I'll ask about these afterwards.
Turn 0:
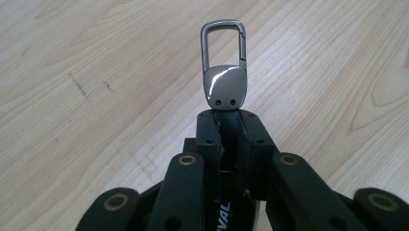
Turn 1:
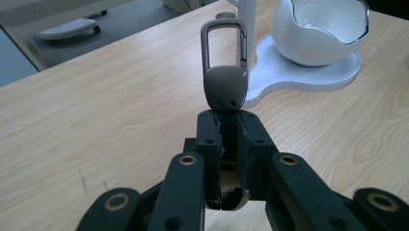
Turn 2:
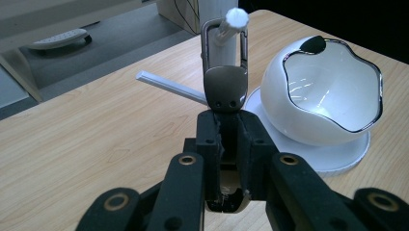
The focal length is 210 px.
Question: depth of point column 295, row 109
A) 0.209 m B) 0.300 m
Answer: A)

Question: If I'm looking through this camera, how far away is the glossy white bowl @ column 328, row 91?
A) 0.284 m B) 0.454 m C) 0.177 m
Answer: A)

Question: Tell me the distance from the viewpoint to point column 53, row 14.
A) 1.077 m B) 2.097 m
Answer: A)

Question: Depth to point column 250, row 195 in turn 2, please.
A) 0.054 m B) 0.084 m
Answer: B)

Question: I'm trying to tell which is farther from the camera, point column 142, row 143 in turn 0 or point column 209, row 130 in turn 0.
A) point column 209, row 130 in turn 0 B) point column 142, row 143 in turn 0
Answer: B)

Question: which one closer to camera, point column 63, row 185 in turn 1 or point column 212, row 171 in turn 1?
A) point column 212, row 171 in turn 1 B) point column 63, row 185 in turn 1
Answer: A)

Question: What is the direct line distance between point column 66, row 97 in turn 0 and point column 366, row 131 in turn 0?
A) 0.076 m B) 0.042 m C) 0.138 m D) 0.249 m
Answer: D)

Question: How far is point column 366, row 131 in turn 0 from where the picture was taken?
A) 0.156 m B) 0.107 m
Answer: A)

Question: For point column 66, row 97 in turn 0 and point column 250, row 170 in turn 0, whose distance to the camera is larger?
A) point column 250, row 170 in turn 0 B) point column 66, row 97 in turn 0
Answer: B)

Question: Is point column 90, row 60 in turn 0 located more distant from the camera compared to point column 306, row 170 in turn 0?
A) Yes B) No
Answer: A)

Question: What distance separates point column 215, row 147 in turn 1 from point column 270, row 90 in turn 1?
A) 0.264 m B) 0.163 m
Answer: A)

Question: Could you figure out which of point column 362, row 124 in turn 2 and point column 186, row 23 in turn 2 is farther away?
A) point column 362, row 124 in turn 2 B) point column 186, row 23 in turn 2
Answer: B)

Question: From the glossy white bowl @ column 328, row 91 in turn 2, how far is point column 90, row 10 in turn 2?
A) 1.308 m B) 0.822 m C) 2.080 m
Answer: A)

